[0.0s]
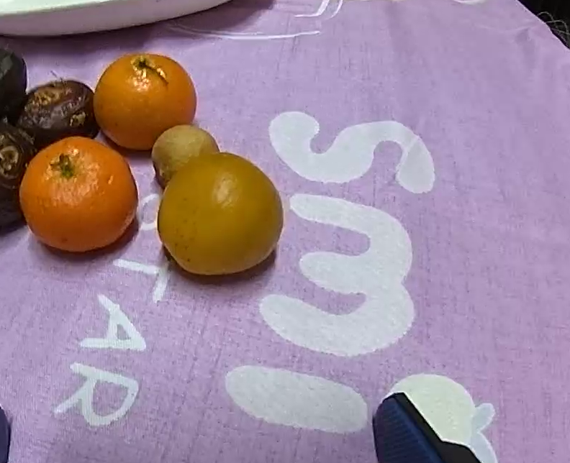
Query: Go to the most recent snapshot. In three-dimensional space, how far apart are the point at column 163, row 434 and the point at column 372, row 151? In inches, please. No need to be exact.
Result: around 5 inches
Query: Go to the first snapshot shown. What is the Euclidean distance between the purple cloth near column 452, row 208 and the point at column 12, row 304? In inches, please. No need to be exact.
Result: around 6 inches
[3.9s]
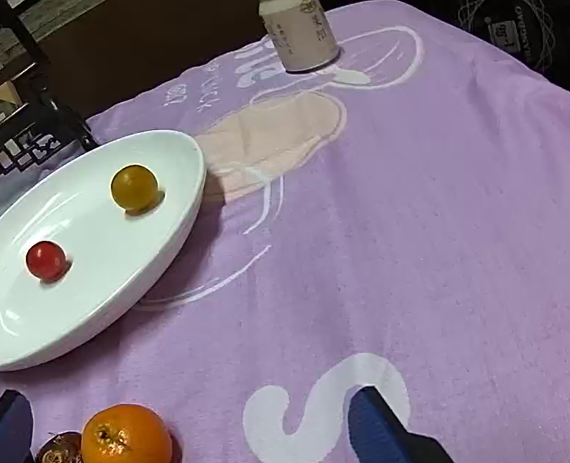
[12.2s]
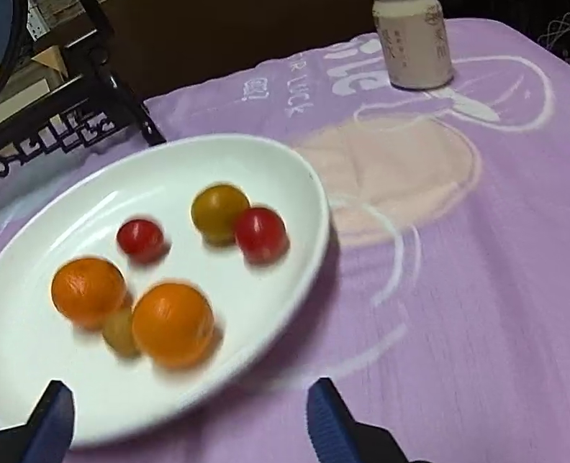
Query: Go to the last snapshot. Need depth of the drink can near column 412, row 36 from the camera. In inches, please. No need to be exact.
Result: around 14 inches
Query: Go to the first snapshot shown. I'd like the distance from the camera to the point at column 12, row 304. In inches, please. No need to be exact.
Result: around 5 inches
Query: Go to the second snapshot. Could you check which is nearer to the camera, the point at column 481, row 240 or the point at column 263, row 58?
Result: the point at column 481, row 240
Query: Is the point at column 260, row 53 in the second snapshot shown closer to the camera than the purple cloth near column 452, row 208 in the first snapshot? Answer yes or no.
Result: no
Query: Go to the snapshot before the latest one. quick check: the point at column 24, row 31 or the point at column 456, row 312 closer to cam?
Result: the point at column 456, row 312
